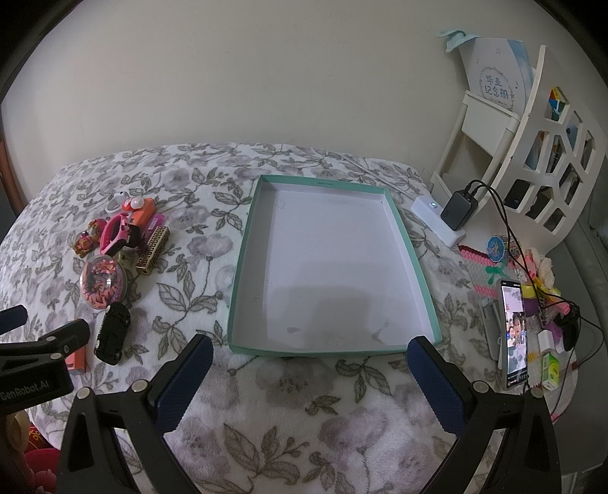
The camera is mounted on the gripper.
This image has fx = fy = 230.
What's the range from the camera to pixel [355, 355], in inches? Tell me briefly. The z-distance from the camera to pixel [355, 355] is 9.3 in.
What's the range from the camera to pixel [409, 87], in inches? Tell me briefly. The z-distance from the camera to pixel [409, 87] is 16.2 in.
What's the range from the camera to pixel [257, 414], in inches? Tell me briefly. The z-distance from the camera to pixel [257, 414] is 7.5 in.
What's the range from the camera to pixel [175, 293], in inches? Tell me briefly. The z-distance from the camera to pixel [175, 293] is 10.1 in.
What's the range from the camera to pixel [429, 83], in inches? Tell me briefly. The z-distance from the camera to pixel [429, 83] is 15.3 in.
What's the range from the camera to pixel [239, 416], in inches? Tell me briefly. The z-distance from the camera to pixel [239, 416] is 7.3 in.
